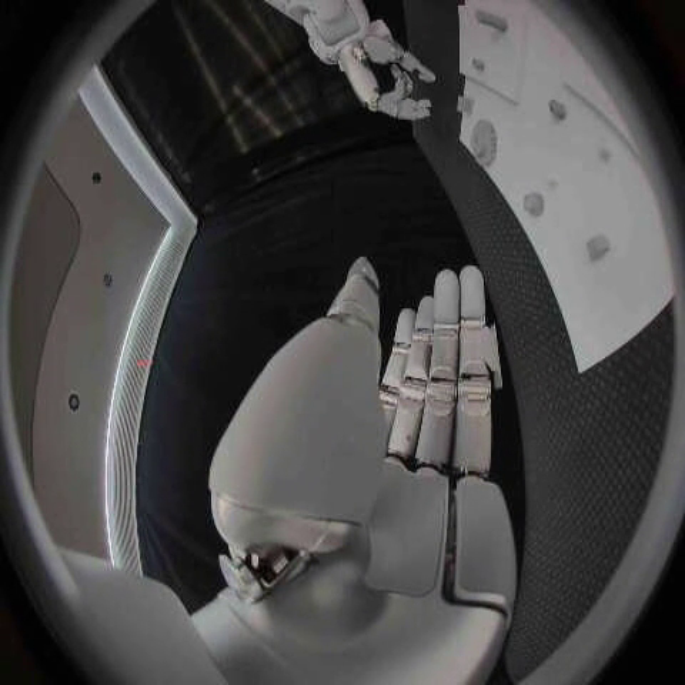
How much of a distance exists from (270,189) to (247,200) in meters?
0.20

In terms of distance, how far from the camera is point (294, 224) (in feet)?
3.10

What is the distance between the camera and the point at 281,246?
0.90 meters

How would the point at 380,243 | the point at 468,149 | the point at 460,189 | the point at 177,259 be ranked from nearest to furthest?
1. the point at 468,149
2. the point at 460,189
3. the point at 380,243
4. the point at 177,259

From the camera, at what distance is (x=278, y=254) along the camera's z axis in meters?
0.89

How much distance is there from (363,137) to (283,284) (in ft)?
3.36

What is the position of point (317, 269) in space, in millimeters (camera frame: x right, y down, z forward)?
(-123, -249, 795)

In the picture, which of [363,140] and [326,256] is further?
[363,140]

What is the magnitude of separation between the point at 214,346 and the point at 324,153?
48.41 inches

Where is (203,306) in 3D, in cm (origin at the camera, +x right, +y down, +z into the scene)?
(-79.3, -16.1, 89.6)

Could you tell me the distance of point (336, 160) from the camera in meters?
1.11

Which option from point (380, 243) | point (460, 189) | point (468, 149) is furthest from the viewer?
point (380, 243)

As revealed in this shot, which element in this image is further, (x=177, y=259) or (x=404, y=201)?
(x=177, y=259)

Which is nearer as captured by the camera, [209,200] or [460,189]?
[460,189]

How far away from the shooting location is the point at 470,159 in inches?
10.47

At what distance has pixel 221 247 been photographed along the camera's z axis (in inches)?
41.23

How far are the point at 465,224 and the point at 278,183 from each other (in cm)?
130.7

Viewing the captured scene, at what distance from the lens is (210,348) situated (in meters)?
0.78

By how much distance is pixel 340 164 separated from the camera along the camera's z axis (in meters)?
1.08

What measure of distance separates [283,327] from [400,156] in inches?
43.94

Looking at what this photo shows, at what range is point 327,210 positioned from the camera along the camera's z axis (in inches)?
36.50

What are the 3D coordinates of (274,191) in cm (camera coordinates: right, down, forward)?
(-49.5, -83.1, 113.6)

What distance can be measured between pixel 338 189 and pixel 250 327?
775 millimetres
